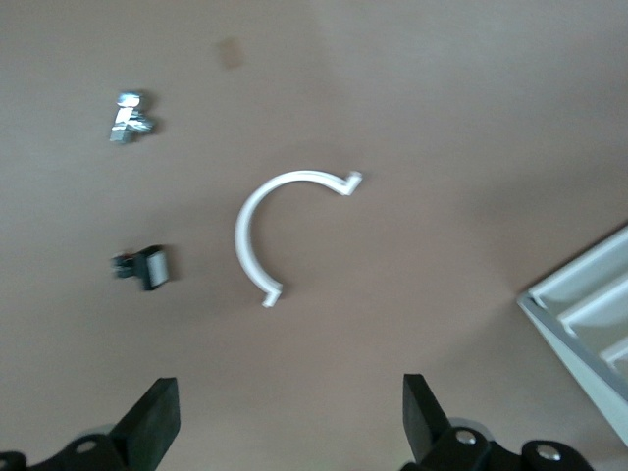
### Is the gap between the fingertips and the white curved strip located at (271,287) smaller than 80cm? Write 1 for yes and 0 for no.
1

